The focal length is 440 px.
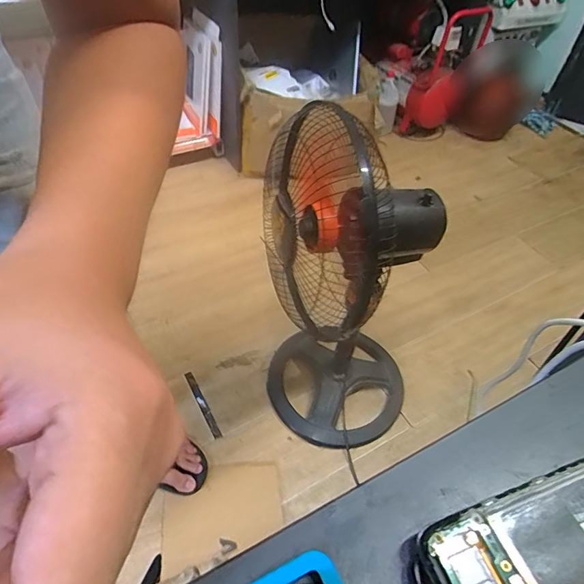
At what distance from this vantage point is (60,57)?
0.28 metres

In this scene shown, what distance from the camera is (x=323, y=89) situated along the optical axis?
168.4 cm

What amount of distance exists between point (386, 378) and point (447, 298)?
0.35 m

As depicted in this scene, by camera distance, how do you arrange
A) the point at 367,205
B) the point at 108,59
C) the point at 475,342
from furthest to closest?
1. the point at 475,342
2. the point at 367,205
3. the point at 108,59

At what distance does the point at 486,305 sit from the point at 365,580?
1.25m

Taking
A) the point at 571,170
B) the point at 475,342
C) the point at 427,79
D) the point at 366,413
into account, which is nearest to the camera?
the point at 366,413

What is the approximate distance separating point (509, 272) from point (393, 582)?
134.7 cm

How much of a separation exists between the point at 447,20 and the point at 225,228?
115.2 centimetres

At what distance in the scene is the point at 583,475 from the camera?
0.15 meters

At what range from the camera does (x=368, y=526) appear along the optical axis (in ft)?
0.49

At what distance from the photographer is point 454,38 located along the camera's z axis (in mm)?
1645

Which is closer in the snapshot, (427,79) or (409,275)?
(409,275)

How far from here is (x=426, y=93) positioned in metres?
1.73

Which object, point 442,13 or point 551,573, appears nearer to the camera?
point 551,573

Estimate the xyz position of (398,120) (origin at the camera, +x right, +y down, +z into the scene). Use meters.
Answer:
(0.452, -0.727, 1.852)

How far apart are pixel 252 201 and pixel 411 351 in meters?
0.75

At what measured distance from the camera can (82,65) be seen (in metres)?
0.27

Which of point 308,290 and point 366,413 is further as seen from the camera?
point 366,413

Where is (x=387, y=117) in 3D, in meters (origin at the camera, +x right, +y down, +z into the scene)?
(0.400, -0.735, 1.836)

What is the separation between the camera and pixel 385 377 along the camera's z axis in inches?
42.25

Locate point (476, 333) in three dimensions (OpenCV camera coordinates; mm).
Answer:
(510, 116, 1208)

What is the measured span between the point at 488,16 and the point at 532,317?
1295 millimetres

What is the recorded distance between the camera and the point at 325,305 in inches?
29.49
